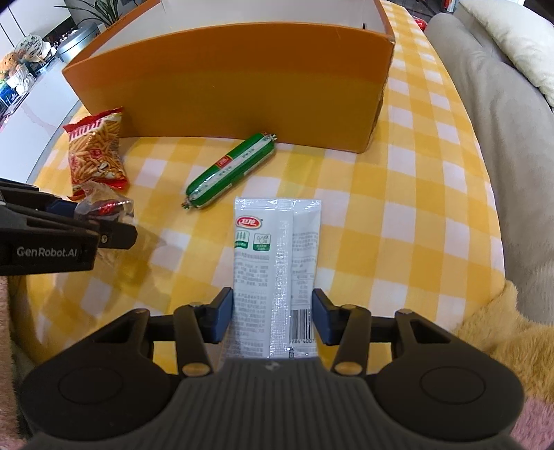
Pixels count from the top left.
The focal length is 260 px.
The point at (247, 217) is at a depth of 163mm.
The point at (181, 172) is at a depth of 223mm.
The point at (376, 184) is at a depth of 200mm.
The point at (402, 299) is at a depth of 164mm.
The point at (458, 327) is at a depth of 151mm.
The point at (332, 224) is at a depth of 191mm.
